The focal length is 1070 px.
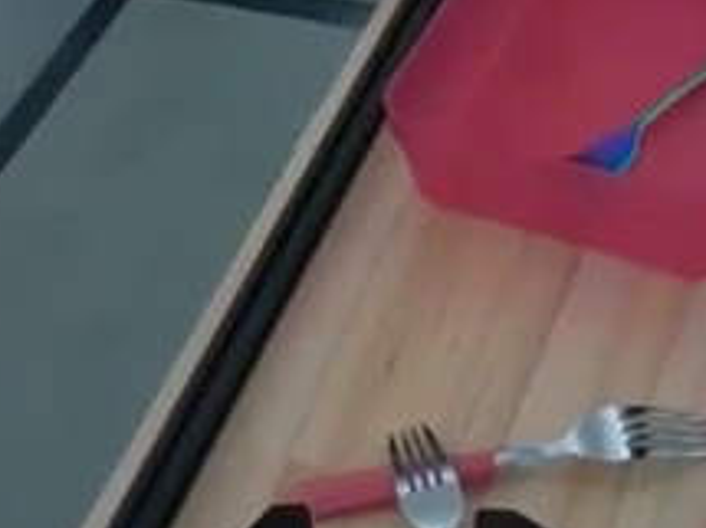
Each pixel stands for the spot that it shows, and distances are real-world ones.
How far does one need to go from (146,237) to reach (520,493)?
1331 mm

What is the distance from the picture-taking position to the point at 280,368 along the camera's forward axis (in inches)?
20.71

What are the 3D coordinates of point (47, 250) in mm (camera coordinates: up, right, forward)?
(19, -502, 1742)

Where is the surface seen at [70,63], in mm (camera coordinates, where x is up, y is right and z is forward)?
(368, -527, 2013)

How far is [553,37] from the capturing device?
637mm

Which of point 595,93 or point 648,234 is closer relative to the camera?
point 648,234

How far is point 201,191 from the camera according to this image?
5.791 ft

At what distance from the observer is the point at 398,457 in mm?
478

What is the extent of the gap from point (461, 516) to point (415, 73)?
22.7 centimetres

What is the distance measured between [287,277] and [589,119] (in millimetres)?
189

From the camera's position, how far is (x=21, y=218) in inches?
70.57

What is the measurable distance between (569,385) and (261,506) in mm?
154

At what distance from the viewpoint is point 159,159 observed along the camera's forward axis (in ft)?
5.995

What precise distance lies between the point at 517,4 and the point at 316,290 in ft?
0.729

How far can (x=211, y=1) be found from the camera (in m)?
2.053

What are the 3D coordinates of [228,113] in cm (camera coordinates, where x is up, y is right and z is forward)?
(25.5, -21.7, 186.8)

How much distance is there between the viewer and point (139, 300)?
1.650m

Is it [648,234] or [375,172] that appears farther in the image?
[375,172]

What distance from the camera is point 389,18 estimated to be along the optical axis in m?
0.649

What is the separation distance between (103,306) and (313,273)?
3.794 ft
